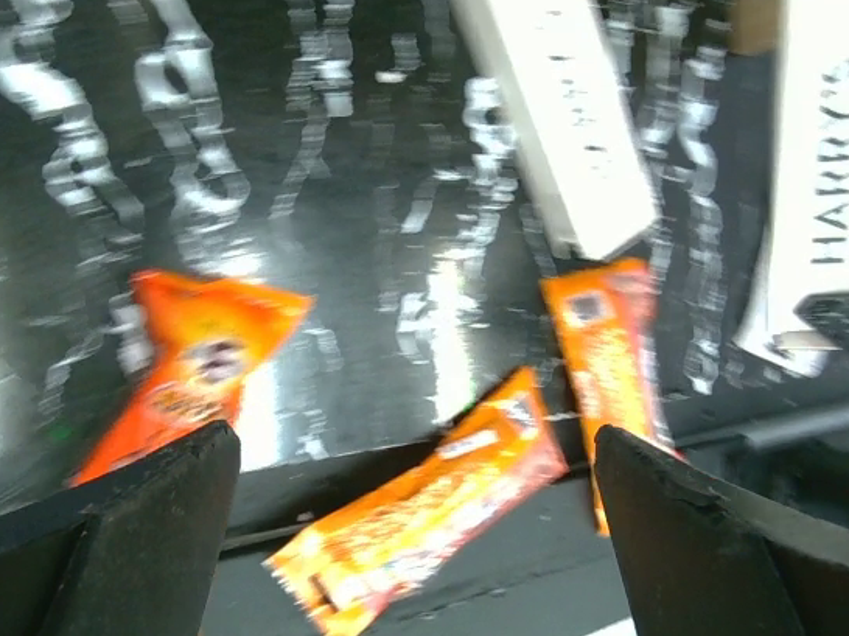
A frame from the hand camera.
how far the orange packet at 366,555 from gripper fingers
(Unit: cm) Format: JSON
Answer:
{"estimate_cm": 19.4}
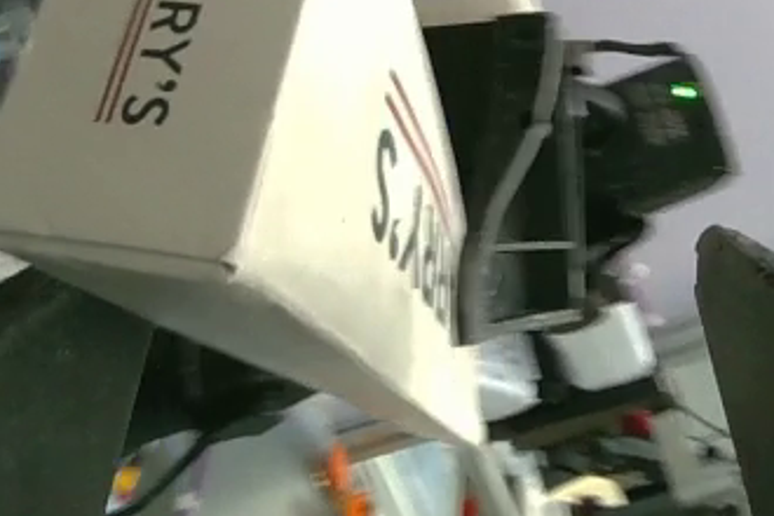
how far the box at 219,153 from gripper fingers
(Unit: cm) Format: JSON
Answer:
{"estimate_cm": 7.6}
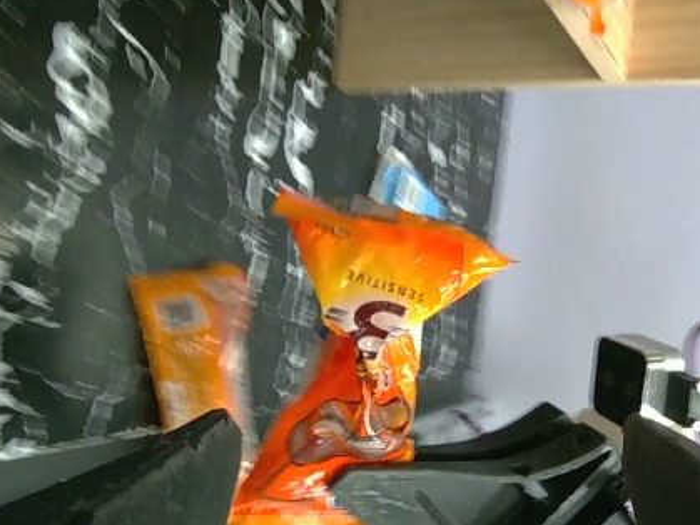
how far the orange razor packet at 194,311 from gripper fingers
(Unit: cm) Format: JSON
Answer:
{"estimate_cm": 26.7}
